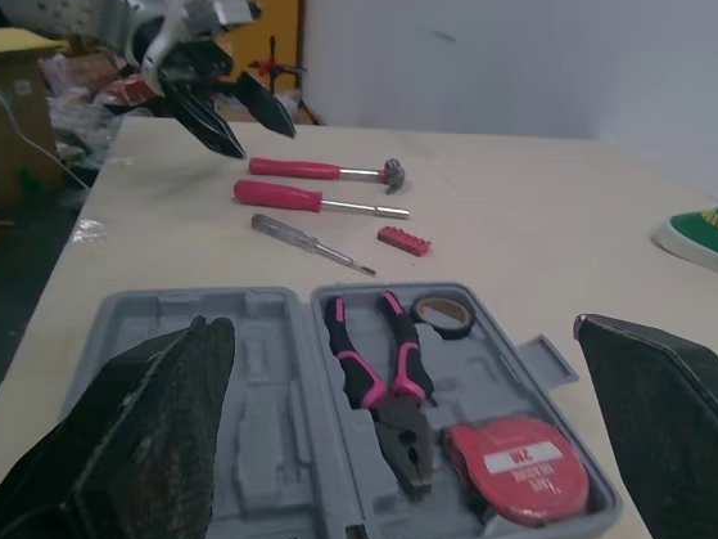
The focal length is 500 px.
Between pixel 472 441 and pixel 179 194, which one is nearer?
pixel 472 441

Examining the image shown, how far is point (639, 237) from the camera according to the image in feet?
1.830

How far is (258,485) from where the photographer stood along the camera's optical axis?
8.83 inches

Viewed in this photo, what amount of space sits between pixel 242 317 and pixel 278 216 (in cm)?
17.7

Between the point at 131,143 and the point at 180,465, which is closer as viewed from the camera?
the point at 180,465

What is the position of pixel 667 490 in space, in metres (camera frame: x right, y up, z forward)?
(0.043, -0.031, 0.069)

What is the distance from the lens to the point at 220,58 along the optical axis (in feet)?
1.404

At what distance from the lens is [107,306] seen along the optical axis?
317mm

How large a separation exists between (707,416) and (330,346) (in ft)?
0.839

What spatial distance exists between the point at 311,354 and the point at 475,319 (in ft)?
0.409

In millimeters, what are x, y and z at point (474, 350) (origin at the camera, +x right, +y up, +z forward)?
(75, -52, 326)

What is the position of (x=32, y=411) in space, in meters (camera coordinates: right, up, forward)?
(-0.168, -0.073, 0.266)

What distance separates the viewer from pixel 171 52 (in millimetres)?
403

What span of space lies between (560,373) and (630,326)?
0.234 meters

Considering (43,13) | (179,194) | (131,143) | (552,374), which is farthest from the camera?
(131,143)

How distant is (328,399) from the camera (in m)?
0.267

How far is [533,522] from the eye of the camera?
210 mm

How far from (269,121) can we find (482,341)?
0.294 m

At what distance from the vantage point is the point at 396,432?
0.832 feet

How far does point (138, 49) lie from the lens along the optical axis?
0.407m

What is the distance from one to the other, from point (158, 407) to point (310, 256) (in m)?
0.371

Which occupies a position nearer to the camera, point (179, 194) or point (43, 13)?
point (43, 13)

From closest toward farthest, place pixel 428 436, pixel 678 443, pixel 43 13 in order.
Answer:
pixel 678 443 → pixel 428 436 → pixel 43 13
